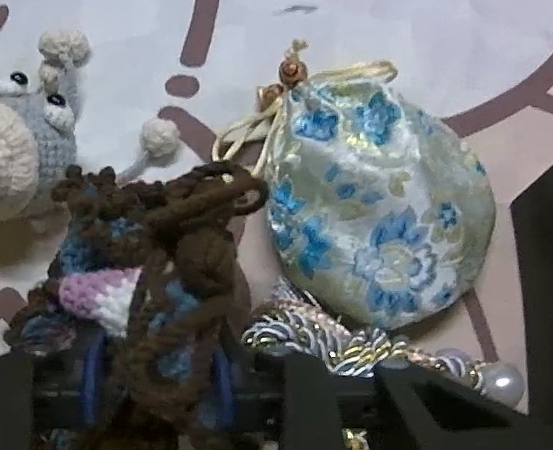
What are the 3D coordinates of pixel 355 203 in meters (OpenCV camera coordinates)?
(0.028, -0.007, 0.190)

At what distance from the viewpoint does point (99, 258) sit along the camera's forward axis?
0.382 feet

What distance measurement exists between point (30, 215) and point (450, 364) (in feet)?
0.55

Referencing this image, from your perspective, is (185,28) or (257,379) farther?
(185,28)

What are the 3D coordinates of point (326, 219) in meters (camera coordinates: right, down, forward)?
(0.018, -0.002, 0.193)

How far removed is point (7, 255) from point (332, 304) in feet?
0.41

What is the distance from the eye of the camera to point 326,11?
0.26 meters

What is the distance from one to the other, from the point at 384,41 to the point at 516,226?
4.13 inches

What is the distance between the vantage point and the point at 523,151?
23.4 centimetres

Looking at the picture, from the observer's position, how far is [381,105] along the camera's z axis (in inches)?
8.01

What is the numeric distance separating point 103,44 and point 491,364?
217 millimetres

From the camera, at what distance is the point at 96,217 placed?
0.12 m

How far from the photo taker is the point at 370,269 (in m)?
0.19

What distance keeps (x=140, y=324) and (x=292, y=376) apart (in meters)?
0.03

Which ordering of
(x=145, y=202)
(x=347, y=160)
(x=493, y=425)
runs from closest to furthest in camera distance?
(x=493, y=425), (x=145, y=202), (x=347, y=160)

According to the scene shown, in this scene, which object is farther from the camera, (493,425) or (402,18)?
(402,18)

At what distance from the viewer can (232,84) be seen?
0.24 meters

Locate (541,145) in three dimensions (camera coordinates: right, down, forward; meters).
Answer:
(0.126, -0.034, 0.235)

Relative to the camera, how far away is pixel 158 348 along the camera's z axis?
10.2cm

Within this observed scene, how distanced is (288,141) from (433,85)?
3.46 inches

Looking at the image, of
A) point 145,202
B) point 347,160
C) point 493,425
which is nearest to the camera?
point 493,425

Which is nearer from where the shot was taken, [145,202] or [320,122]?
[145,202]

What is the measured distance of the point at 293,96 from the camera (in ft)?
0.70
